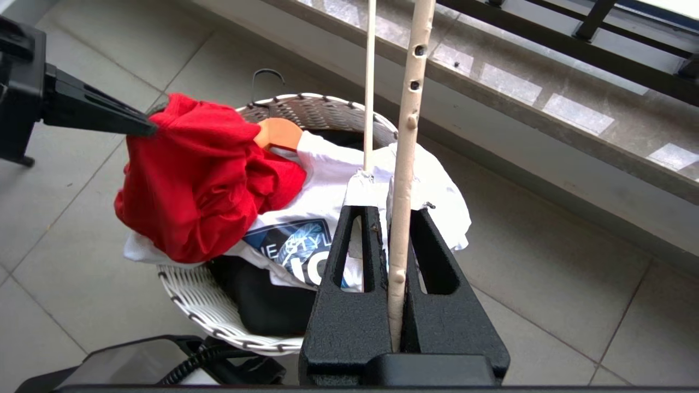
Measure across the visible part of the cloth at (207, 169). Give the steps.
True size ≈ 19.4 cm
Endpoints: (144, 235), (252, 124)
Size in pixels = √((252 − 144)² + (235 − 124)²) = 155 px
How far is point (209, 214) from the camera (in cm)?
41.1
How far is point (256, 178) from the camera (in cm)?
44.1
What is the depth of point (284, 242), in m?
0.437
